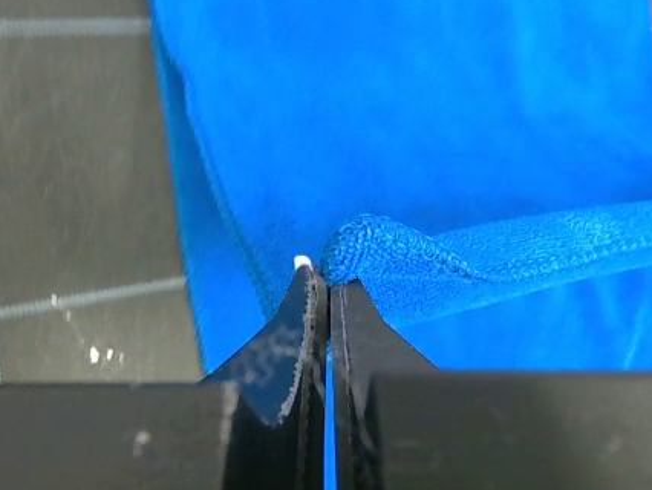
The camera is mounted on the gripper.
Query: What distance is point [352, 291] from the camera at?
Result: about 12.7 centimeters
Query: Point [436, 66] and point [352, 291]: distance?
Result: about 20.1 centimeters
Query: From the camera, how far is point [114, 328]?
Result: about 24.3 centimeters
